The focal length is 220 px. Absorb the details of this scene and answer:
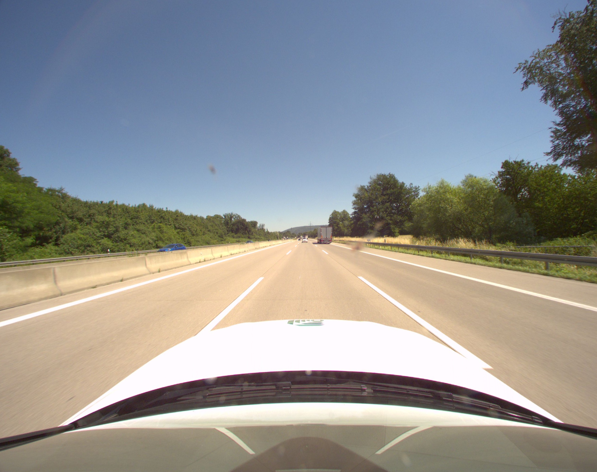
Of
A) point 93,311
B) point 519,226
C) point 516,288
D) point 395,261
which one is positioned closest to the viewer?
point 93,311

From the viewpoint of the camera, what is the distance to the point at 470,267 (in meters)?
10.5

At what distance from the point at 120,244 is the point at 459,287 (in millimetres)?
45138

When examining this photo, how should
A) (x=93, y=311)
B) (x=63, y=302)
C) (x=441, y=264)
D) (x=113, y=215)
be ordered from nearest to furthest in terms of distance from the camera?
(x=93, y=311) < (x=63, y=302) < (x=441, y=264) < (x=113, y=215)

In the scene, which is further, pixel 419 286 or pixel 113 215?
pixel 113 215

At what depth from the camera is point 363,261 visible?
44.9 ft

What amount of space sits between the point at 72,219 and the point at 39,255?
11.5m

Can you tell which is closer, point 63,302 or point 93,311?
point 93,311

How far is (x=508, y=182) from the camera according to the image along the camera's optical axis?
117ft

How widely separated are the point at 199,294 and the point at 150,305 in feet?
3.88

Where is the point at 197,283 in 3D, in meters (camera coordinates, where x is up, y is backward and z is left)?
(-1.65, -7.65, 3.59)

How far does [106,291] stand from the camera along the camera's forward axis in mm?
6680

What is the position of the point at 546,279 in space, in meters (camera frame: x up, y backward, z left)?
(-1.47, -7.35, -8.03)

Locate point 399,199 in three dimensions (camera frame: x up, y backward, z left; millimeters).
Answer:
(9224, -59796, -25843)

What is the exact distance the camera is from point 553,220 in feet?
101

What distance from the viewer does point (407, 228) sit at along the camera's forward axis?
4093 centimetres

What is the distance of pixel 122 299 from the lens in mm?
5798

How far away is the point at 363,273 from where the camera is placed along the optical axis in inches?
362

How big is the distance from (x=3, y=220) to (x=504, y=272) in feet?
146

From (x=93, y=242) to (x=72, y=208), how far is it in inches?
781

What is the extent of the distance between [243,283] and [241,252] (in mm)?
16474

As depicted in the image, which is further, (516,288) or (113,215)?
(113,215)

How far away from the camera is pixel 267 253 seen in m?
22.2
